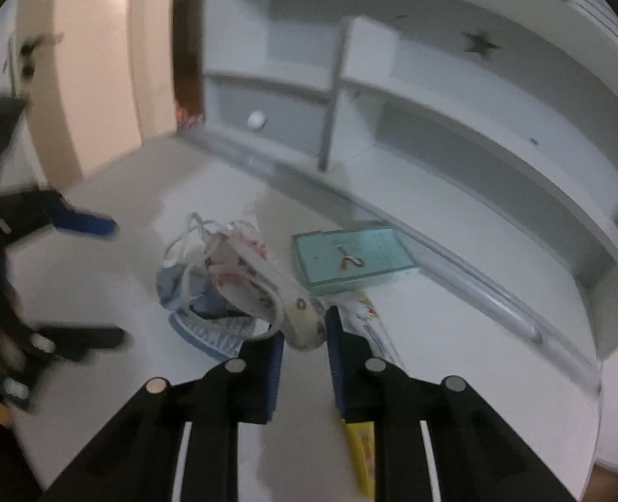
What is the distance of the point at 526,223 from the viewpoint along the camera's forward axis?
29.9cm

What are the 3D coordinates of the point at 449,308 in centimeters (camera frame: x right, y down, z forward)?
(12.6, 5.1, 20.5)

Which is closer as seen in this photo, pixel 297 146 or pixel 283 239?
pixel 283 239

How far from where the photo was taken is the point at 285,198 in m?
0.278

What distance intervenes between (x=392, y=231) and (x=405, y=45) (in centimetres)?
28.3

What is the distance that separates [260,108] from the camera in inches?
13.25

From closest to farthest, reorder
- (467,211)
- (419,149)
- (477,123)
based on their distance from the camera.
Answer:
1. (477,123)
2. (467,211)
3. (419,149)

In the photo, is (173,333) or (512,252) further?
(512,252)

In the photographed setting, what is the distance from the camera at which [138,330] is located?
16.0cm

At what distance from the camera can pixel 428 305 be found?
20.5 centimetres

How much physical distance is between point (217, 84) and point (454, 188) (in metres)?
0.418

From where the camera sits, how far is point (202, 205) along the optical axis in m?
0.258

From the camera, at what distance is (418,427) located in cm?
5.0

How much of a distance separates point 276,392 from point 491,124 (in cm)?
34.9

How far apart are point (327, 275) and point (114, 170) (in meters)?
0.346

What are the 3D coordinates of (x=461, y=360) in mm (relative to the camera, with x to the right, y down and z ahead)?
(125, 88, 173)

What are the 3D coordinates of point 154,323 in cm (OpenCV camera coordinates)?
(-11.6, 5.4, 16.6)

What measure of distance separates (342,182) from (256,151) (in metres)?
0.128

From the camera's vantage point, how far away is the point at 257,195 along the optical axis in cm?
27.7

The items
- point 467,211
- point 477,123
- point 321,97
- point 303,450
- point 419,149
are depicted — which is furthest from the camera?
point 419,149

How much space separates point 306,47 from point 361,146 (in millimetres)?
214

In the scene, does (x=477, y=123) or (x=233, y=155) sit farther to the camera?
(x=233, y=155)

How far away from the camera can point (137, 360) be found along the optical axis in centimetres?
14.5
